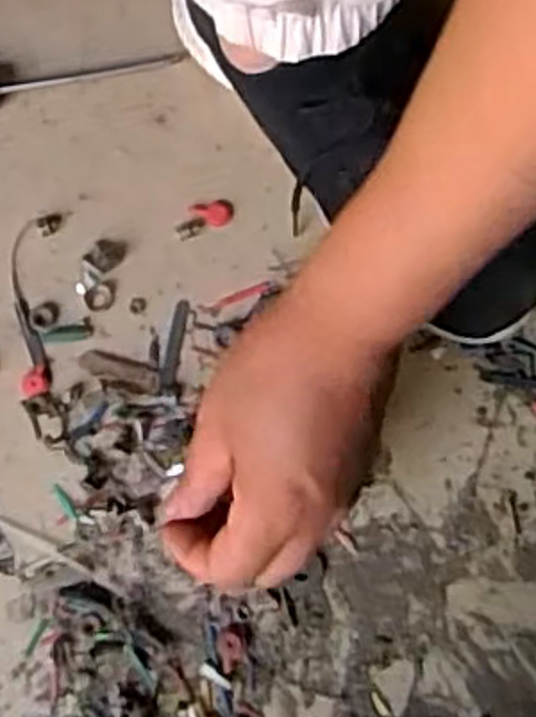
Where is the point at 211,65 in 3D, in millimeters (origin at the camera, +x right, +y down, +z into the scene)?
(-29, -150, 508)

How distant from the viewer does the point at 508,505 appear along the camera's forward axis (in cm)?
48.7

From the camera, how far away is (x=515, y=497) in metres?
0.488

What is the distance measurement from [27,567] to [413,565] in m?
0.181

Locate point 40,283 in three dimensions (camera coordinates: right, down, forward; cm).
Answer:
(-11.5, -3.8, 50.3)

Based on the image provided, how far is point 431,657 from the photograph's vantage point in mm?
475

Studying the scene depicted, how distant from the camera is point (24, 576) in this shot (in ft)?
1.569

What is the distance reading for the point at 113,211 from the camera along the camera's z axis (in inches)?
20.23

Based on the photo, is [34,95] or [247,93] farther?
[34,95]

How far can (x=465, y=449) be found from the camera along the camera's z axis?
1.616 ft

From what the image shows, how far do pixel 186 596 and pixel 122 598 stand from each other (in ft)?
0.098

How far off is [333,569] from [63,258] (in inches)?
7.94

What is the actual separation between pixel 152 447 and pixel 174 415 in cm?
1.9

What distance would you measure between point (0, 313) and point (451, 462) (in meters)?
0.232

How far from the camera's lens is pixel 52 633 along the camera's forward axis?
473 millimetres

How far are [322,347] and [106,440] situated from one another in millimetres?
163

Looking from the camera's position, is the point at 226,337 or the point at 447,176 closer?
the point at 447,176

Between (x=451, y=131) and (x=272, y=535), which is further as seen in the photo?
(x=272, y=535)

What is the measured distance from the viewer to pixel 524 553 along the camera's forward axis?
18.99 inches

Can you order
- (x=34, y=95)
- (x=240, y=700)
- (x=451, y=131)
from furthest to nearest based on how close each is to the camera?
(x=34, y=95) > (x=240, y=700) > (x=451, y=131)

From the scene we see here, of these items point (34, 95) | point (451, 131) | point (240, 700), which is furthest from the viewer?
point (34, 95)

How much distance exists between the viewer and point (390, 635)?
0.476 m

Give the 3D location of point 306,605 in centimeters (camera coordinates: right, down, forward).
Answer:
(1.7, 11.3, 47.7)
